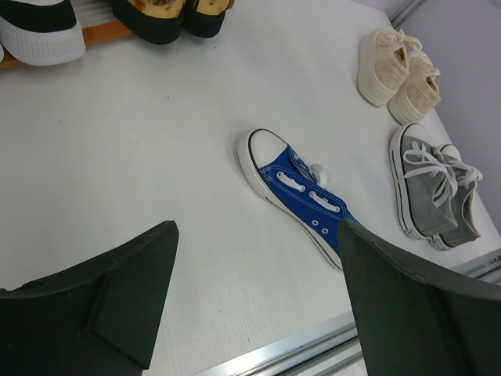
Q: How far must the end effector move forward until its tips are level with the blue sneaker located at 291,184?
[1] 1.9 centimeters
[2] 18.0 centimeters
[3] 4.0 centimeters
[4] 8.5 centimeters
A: [2] 18.0 centimeters
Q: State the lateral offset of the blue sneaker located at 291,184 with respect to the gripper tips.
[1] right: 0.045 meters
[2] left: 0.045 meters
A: [1] right: 0.045 meters
